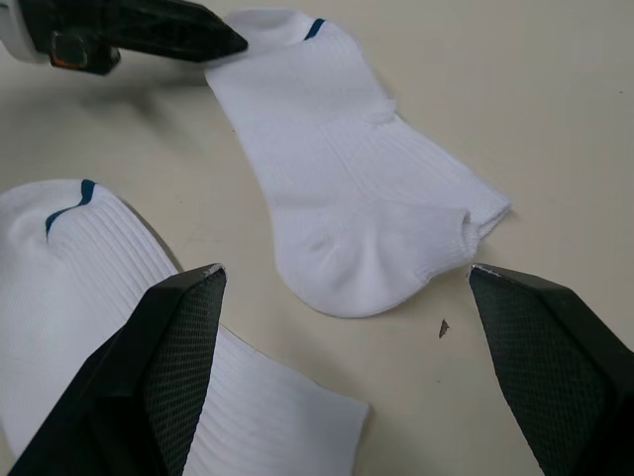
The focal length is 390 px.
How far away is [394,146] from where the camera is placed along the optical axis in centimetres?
19.6

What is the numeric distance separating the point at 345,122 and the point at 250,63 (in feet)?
0.247

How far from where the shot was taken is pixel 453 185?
0.178m

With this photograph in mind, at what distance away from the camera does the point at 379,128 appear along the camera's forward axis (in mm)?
203

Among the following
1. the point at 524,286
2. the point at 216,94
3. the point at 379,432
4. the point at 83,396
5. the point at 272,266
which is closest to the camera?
the point at 83,396

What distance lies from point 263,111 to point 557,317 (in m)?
0.187

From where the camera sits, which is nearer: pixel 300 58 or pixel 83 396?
pixel 83 396

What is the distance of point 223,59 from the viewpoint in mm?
237

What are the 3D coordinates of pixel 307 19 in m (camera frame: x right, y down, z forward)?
(-0.006, -0.145, 0.257)

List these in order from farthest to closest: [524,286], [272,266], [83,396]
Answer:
1. [272,266]
2. [524,286]
3. [83,396]

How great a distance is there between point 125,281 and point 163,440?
12.7 cm

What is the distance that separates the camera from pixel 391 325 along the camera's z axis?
150 millimetres

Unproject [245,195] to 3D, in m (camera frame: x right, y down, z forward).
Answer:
(-0.035, -0.020, 0.191)

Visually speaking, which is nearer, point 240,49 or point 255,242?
point 255,242

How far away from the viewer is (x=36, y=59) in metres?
0.211

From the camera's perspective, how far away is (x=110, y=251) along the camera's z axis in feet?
0.597

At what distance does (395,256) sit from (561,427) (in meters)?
0.097

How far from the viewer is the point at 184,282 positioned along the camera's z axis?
8.3 cm

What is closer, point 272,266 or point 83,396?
point 83,396

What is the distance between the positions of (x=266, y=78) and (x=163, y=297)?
0.613ft

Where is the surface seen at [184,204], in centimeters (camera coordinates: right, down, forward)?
(-6.6, -1.6, 19.3)

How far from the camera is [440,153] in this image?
190 millimetres

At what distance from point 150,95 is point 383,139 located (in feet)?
0.482
